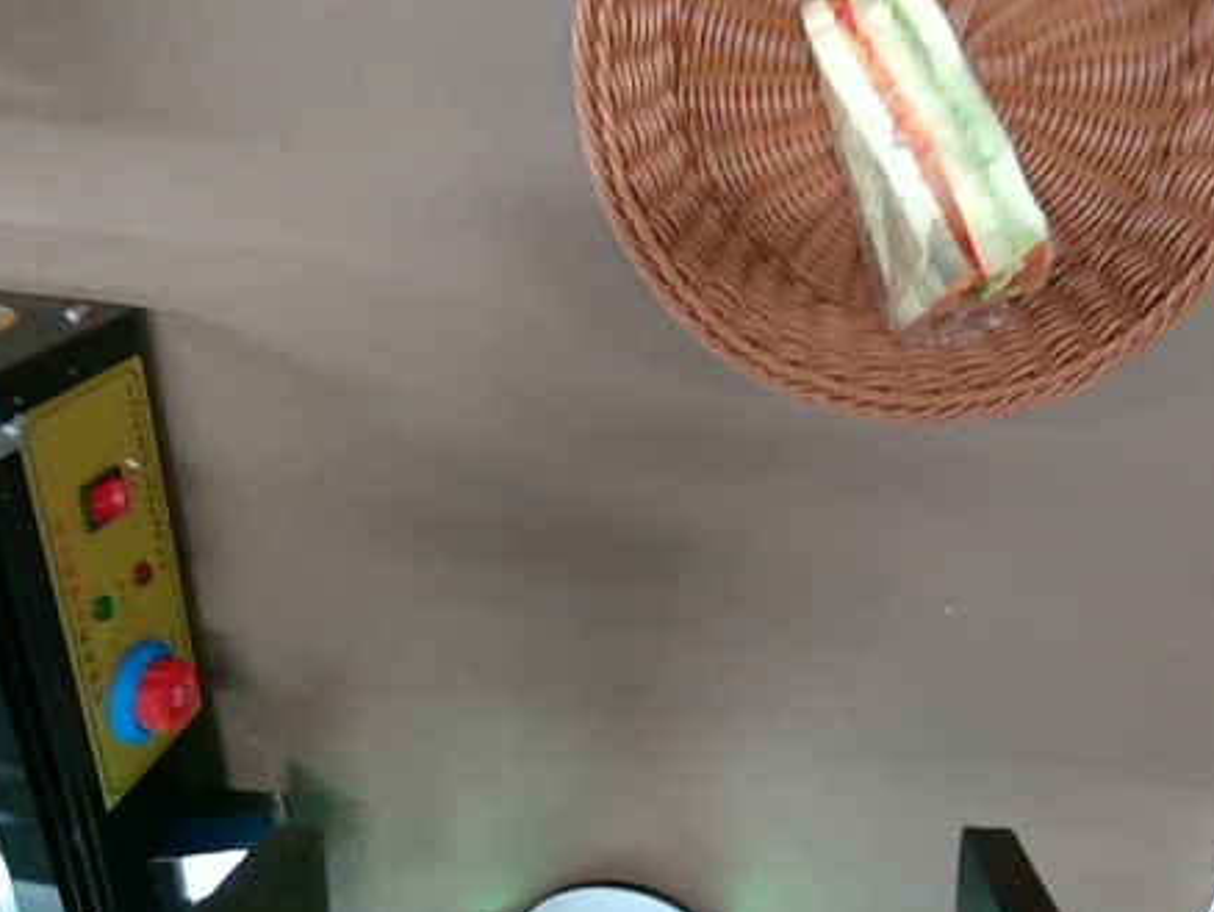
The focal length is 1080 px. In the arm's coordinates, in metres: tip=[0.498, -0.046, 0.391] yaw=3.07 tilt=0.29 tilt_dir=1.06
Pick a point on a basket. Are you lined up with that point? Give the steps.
Basket: at (752, 292)
Where the gripper would land: (799, 275)
Error right in the picture: about -0.021 m
Error up in the picture: about -0.004 m
Picture right, in the arm's axes = (cos(yaw), sin(yaw)) = (cos(3.07), sin(3.07)) = (-0.997, 0.072)
Picture up, in the arm's axes = (-sin(yaw), cos(yaw)) = (-0.072, -0.997)
Move = error right * picture right + error up * picture up = -0.021 * (-0.997, 0.072) + (-0.004) * (-0.072, -0.997) = (0.021, 0.002) m
Goal = tip + move = (0.498, -0.046) + (0.021, 0.002) = (0.519, -0.044) m
Length of the move = sqrt(0.021^2 + 0.002^2) = 0.021 m
Lined up (within 0.02 m)? 0.021 >= 0.02, so no
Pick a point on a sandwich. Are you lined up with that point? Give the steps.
Sandwich: at (921, 159)
Where the gripper would land: (799, 275)
Error right in the picture: about 0.050 m
Error up in the picture: about 0.064 m
Picture right, in the arm's axes = (cos(yaw), sin(yaw)) = (cos(3.07), sin(3.07)) = (-0.997, 0.072)
Picture up, in the arm's axes = (-sin(yaw), cos(yaw)) = (-0.072, -0.997)
Move = error right * picture right + error up * picture up = 0.050 * (-0.997, 0.072) + 0.064 * (-0.072, -0.997) = (-0.054, -0.060) m
Goal = tip + move = (0.498, -0.046) + (-0.054, -0.060) = (0.444, -0.106) m
Length of the move = sqrt((-0.054)^2 + (-0.060)^2) = 0.081 m
Lined up (within 0.02 m)? 0.081 >= 0.02, so no
